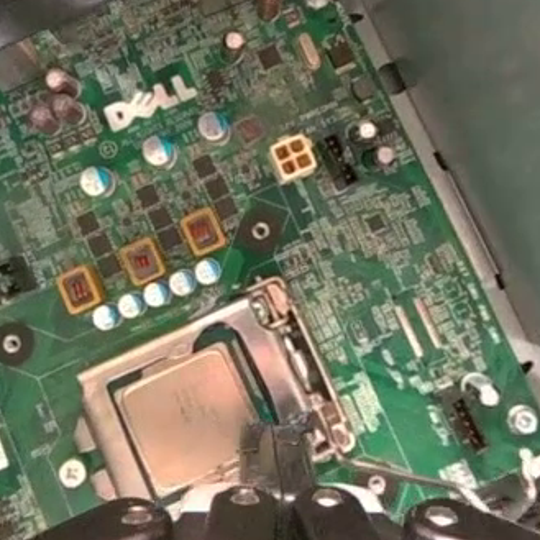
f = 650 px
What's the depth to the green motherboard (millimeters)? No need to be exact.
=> 182
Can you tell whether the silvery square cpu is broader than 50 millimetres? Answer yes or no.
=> no
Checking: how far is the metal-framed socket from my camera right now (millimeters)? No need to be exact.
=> 173
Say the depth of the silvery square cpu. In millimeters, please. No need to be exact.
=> 170
